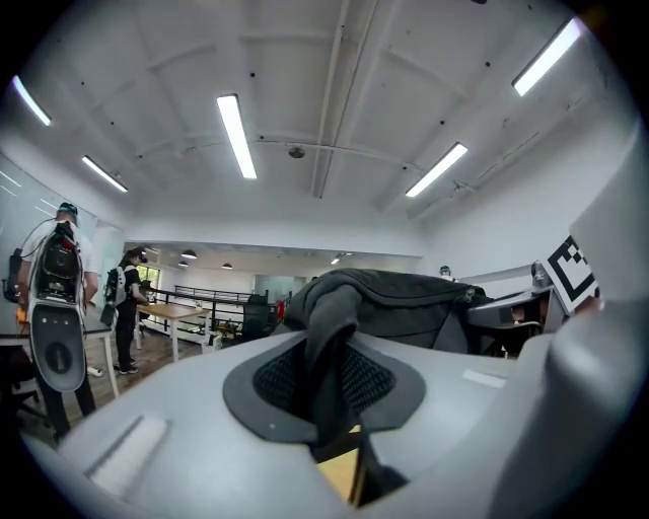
Please determine whether the spot at pixel <271, 119> is closer to the camera than the spot at pixel <219, 338>.
[A] No
[B] Yes
-> B
What's the distance from my viewpoint to the spot at pixel <397, 170>?
[A] 2.50m
[B] 1.47m
-> A
Of the spot at pixel <192, 209> and the spot at pixel <386, 155>, which one is farther from the camera?
[A] the spot at pixel <192, 209>
[B] the spot at pixel <386, 155>
-> A
From where this photo was taken, how far away is the spot at pixel <354, 163>?
[A] 4.19m
[B] 2.52m
-> B
